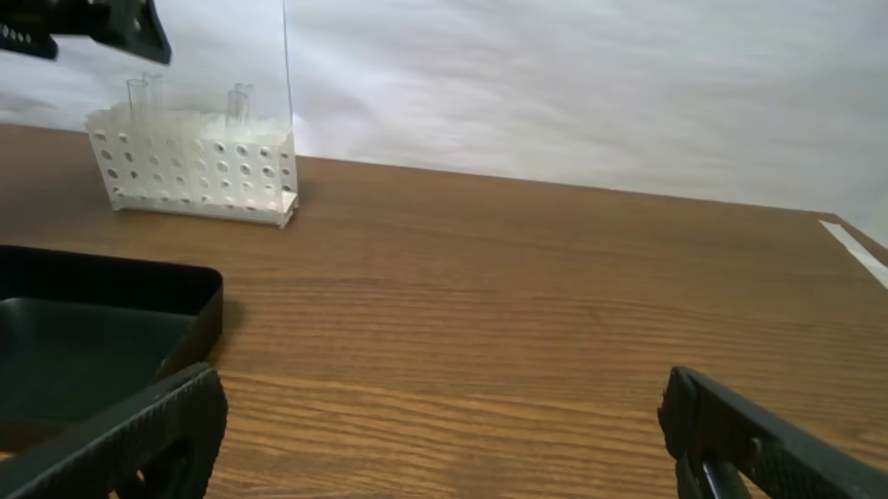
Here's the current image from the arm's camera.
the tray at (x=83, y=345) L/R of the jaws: Left
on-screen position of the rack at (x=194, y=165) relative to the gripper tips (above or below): Above
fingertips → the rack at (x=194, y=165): 44.1 cm
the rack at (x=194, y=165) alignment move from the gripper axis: 25.1 cm left, then 6.1 cm down
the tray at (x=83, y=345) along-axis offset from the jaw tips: 16.7 cm
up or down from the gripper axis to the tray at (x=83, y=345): Down
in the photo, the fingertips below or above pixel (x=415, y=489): Above
